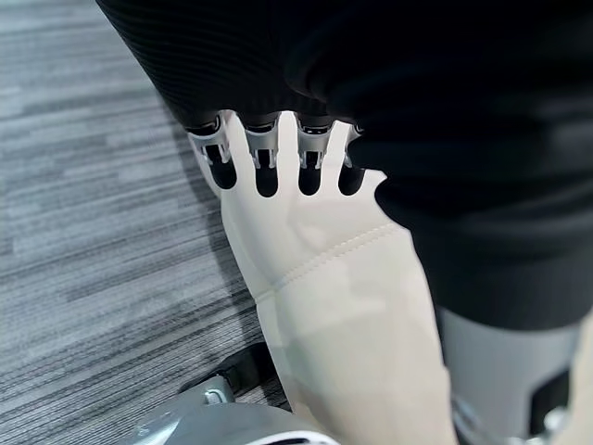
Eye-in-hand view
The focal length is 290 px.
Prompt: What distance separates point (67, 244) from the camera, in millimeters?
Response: about 585 millimeters

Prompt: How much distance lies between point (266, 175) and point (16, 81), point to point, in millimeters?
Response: about 883 millimeters

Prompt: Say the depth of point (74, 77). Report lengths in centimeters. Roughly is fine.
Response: about 72 centimeters

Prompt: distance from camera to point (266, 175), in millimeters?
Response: about 185 millimeters

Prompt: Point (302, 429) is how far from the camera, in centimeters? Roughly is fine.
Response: about 17 centimeters

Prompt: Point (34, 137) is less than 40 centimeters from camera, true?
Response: no

